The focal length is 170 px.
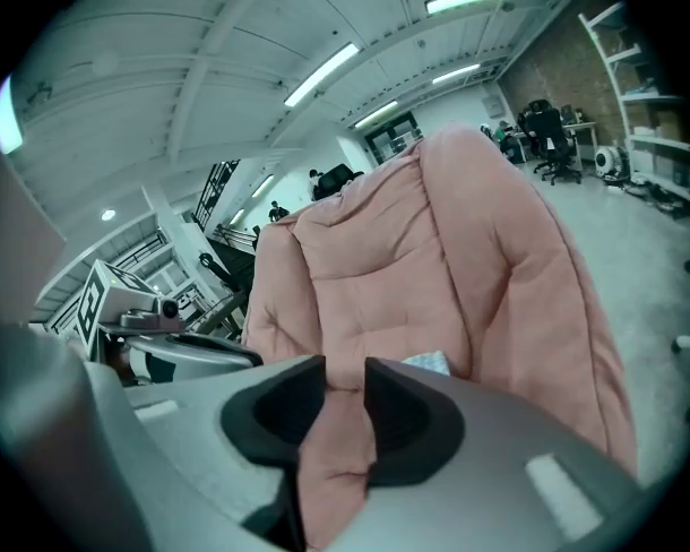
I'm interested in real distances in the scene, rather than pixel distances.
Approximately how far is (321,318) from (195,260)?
7.812 ft

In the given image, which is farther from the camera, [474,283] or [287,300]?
[287,300]

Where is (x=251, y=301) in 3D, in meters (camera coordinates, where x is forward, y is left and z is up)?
(0.448, 0.265, -0.073)

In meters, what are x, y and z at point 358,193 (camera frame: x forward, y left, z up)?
(0.380, -0.031, 0.194)

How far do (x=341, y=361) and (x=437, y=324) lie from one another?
25.5 centimetres

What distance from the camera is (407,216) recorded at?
0.342 metres

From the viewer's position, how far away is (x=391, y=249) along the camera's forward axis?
1.233ft

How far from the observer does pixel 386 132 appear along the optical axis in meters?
4.812

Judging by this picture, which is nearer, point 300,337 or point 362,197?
point 362,197

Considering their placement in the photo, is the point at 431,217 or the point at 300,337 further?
the point at 300,337

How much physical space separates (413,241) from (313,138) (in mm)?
5174

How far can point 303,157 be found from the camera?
4.287 metres

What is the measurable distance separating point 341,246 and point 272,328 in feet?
0.915

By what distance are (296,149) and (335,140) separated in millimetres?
1099

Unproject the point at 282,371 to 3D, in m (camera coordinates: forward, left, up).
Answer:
(0.076, 0.031, -0.048)

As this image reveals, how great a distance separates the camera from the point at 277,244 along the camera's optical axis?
19.39 inches

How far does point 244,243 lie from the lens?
18.797ft

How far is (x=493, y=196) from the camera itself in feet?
0.607

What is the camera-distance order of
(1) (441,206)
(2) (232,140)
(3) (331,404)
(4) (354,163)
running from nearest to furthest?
(1) (441,206) → (3) (331,404) → (2) (232,140) → (4) (354,163)

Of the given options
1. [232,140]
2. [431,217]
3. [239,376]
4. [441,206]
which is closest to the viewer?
[239,376]

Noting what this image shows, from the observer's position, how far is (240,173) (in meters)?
3.966

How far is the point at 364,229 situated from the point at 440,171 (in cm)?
20.0

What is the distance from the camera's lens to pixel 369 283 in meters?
0.421
